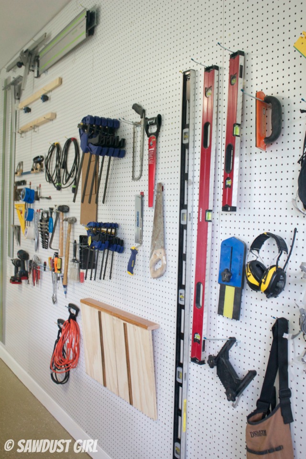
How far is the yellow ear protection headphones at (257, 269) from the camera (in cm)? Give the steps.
Edges: (296, 228), (251, 289)
Physical size ~ 26.9 cm
Size in pixels = sqrt((296 - 251)**2 + (289 - 228)**2) = 76 px
Focal length ~ 320 px
Distance = focal length * physical size / size in pixels = 320 * 26.9 / 76 = 113.3 cm
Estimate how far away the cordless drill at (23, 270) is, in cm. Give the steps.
Edges: (23, 249), (23, 280)
Physical size ~ 31.1 cm
Size in pixels = 280 - 249 = 31 px
Distance = focal length * physical size / size in pixels = 320 * 31.1 / 31 = 321.0 cm
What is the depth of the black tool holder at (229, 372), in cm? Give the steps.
Edges: (209, 355), (236, 398)
Physical size ~ 21.0 cm
Size in pixels = sqrt((236 - 209)**2 + (398 - 355)**2) = 51 px
Distance = focal length * physical size / size in pixels = 320 * 21.0 / 51 = 131.8 cm
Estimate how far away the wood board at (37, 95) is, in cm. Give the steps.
Edges: (18, 108), (62, 79)
Physical size ~ 48.0 cm
Size in pixels = sqrt((62 - 18)**2 + (108 - 79)**2) = 53 px
Distance = focal length * physical size / size in pixels = 320 * 48.0 / 53 = 289.8 cm
